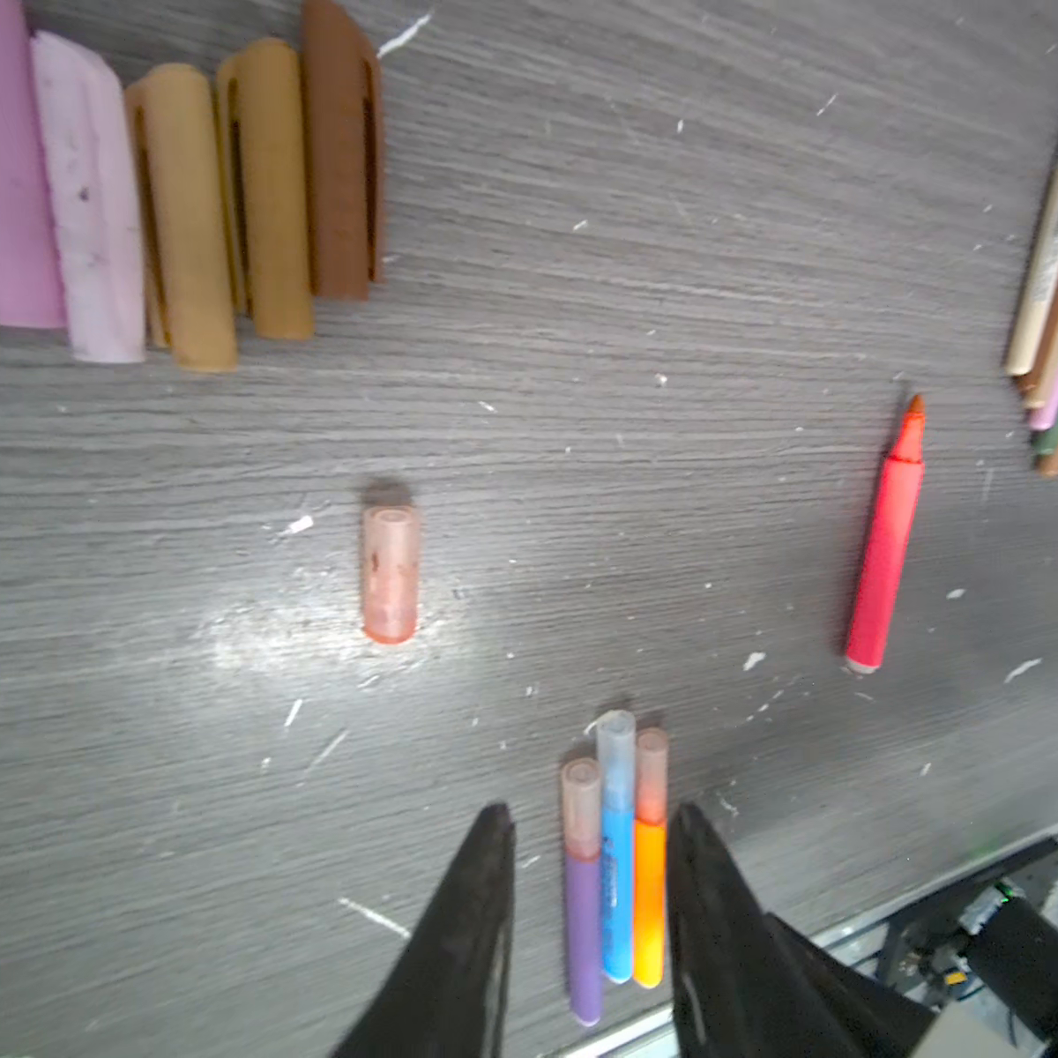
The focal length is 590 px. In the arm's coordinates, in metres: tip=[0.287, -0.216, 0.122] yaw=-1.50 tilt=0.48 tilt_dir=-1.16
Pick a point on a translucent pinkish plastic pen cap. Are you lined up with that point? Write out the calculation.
Translucent pinkish plastic pen cap: pixel (391, 523)
Going straight down, the gripper lands at: (429, 580)
Gap right in the image ~ -0.011 m
Gap up in the image ~ 0.024 m
Image right, in the arm's axes = (cos(yaw), sin(yaw)) = (cos(-1.50), sin(-1.50)) = (0.071, -0.997)
Image up, in the arm's axes = (-sin(yaw), cos(yaw)) = (0.997, 0.071)
Move = gap right * image right + gap up * image up = -0.011 * (0.071, -0.997) + 0.024 * (0.997, 0.071) = (0.023, 0.013) m
New position = tip + move = (0.287, -0.216) + (0.023, 0.013) = (0.310, -0.203) m
Distance to move = sqrt(0.023**2 + 0.013**2) = 0.026 m
Lined up (within 0.02 m)? 0.026 >= 0.02, so no
